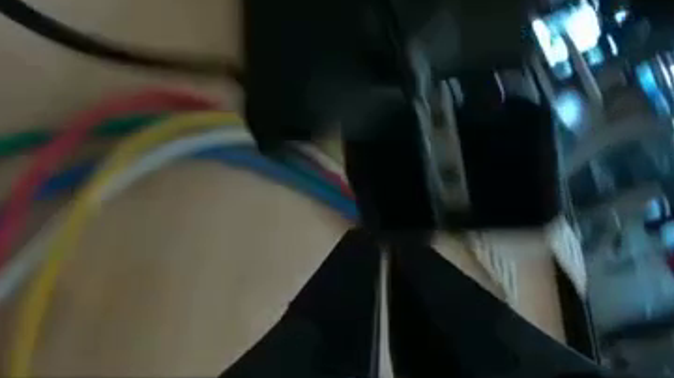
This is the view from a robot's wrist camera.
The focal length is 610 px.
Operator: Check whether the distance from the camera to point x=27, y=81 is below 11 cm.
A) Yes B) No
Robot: B
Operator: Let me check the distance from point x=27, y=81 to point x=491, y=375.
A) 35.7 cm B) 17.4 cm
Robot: B
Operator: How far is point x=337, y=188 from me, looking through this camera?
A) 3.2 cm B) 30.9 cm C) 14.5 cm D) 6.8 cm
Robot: B
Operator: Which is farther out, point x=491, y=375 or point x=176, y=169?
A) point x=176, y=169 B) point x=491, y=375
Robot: A
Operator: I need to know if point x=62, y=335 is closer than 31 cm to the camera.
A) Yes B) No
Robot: A
